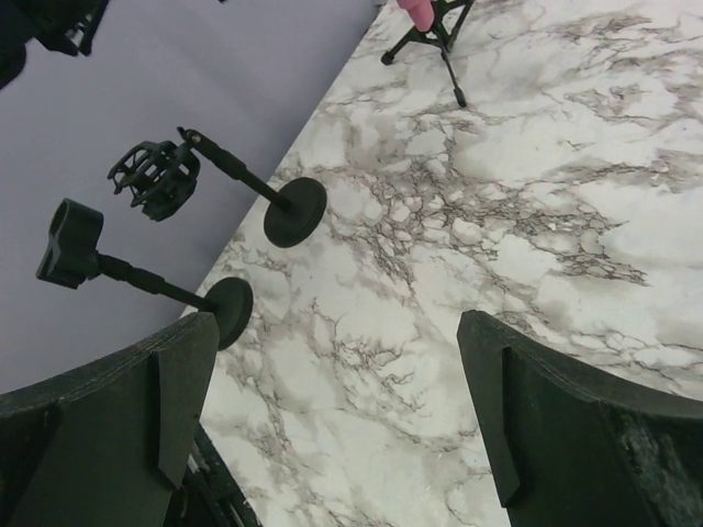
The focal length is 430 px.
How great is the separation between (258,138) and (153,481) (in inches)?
27.04

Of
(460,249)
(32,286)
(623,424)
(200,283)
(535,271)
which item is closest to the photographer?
(623,424)

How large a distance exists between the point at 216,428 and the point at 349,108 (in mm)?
490

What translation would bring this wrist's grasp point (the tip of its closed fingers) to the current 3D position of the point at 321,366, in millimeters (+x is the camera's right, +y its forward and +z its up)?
(-31, 330, -92)

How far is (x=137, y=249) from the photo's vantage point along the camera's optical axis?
664 millimetres

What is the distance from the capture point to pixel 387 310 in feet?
1.503

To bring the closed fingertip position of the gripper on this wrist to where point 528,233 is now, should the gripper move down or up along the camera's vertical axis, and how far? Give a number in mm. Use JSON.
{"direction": "up", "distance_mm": 50}

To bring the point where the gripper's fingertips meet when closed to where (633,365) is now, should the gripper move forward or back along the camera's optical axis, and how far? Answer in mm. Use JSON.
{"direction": "forward", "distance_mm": 159}

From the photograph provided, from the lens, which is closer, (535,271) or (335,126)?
(535,271)

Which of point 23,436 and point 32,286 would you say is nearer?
point 23,436

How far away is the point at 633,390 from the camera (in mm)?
78

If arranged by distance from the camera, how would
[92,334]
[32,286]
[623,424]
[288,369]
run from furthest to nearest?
[92,334]
[32,286]
[288,369]
[623,424]

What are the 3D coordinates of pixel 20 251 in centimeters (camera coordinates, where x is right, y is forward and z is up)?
(-44.8, 57.1, 1.9)

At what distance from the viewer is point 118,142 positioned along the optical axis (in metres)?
0.598

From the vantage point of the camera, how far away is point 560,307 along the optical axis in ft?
1.163

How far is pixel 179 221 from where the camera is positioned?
68.9 centimetres

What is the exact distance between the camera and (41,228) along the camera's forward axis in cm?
57.7

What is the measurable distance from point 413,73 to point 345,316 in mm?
359

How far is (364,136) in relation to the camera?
60.7 cm

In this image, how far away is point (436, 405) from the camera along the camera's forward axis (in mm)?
382

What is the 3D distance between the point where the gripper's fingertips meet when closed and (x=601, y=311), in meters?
0.273

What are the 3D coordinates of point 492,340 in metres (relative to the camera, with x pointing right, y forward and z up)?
(0.036, 0.113, -0.020)

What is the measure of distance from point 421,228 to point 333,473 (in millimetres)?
266

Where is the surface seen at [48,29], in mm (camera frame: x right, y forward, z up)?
(-225, 315, 175)

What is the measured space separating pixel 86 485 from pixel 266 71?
71.8cm

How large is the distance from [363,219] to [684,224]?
0.323m

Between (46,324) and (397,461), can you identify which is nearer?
(397,461)
